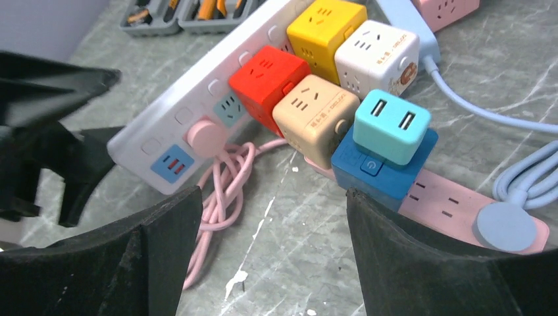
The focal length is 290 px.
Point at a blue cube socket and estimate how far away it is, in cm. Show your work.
Position in the image: (392, 121)
Endpoints: (355, 114), (420, 142)
Apparent size = sqrt((420 - 355)^2 + (142 - 114)^2) = 71 px
Actual size: about 4.1 cm
Depth = focal length * actual size / apparent size = 290 * 4.1 / 71 = 16.7 cm
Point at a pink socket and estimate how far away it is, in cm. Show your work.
Position in the image: (204, 137)
Endpoints: (193, 125), (220, 151)
Apparent size = sqrt((220 - 193)^2 + (151 - 125)^2) = 37 px
Actual size: about 3.7 cm
Depth = focal length * actual size / apparent size = 290 * 3.7 / 37 = 29.0 cm
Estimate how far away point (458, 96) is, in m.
0.268
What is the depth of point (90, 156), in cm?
29.0
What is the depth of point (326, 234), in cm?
28.5
